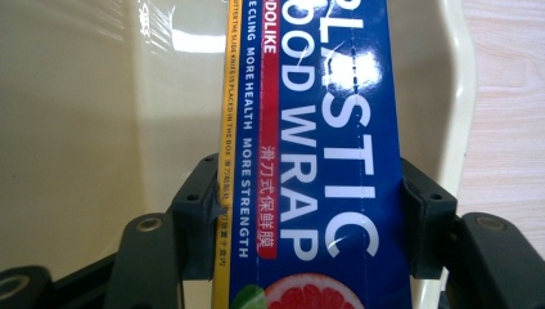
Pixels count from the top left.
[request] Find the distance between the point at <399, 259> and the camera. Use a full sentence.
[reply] The camera sees the point at <399, 259> at a depth of 3 inches.
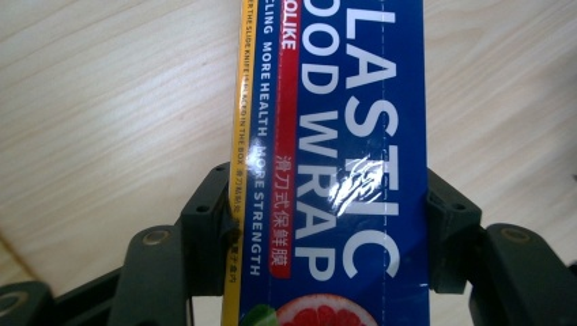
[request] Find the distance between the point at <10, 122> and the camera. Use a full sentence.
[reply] The camera sees the point at <10, 122> at a depth of 6 inches.
